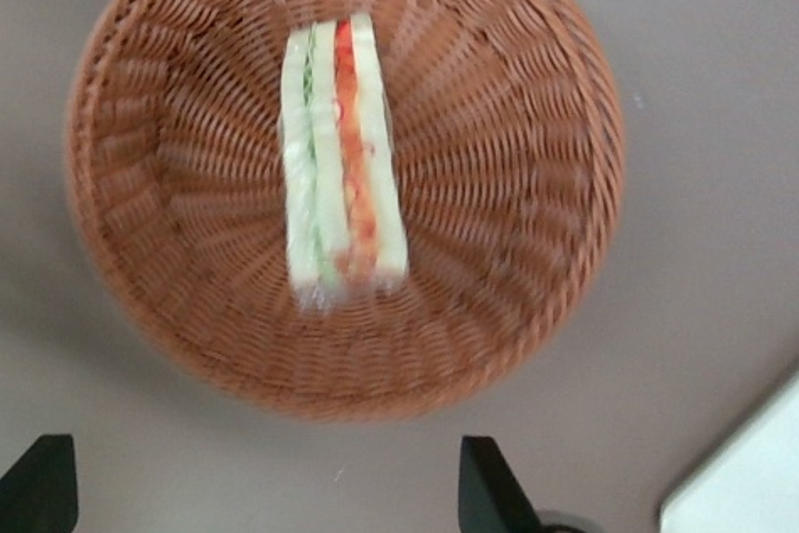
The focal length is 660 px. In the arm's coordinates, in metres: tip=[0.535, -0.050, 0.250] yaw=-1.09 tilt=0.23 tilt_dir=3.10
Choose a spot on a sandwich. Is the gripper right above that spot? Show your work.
Sandwich: pixel (343, 159)
Spot straight below the gripper: (325, 254)
Gap right in the image ≈ 0.005 m
Gap up in the image ≈ 0.033 m
Image right, in the arm's axes = (cos(yaw), sin(yaw)) = (cos(-1.09), sin(-1.09)) = (0.462, -0.887)
Image up, in the arm's axes = (-sin(yaw), cos(yaw)) = (0.887, 0.462)
Move = gap right × image right + gap up × image up = 0.005 × (0.462, -0.887) + 0.033 × (0.887, 0.462) = (0.032, 0.011) m
New position = tip + move = (0.535, -0.050) + (0.032, 0.011) = (0.567, -0.039) m
Distance to move = √(0.032² + 0.011²) = 0.034 m
Lined up (within 0.02 m)? 0.034 ≥ 0.02, so no
